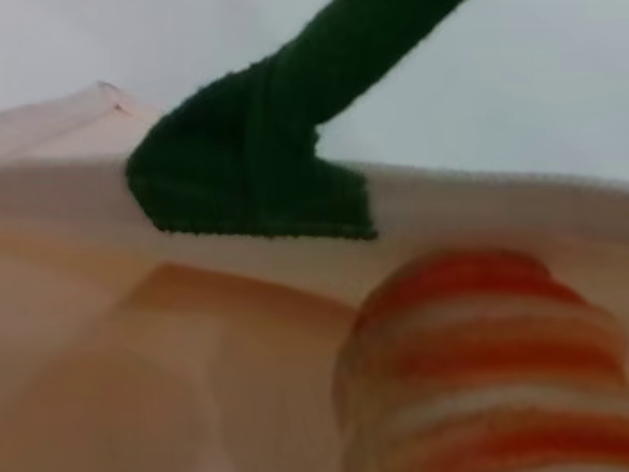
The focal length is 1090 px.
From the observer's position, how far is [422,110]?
0.50m

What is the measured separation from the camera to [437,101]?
50.8cm

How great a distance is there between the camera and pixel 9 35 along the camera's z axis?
469 millimetres

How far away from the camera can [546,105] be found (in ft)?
1.73

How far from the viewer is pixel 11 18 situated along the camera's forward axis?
0.48 metres

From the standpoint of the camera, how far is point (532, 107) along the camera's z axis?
52.3 centimetres

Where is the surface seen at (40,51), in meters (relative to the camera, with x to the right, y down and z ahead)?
(-0.115, -0.078, 0.465)

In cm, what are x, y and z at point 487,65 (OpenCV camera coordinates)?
(8.5, -8.4, 53.9)

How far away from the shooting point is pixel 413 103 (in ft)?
1.65

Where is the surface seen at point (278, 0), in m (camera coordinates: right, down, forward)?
(-0.017, -0.115, 0.535)

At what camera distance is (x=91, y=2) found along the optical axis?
19.64 inches

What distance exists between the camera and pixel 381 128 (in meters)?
0.48
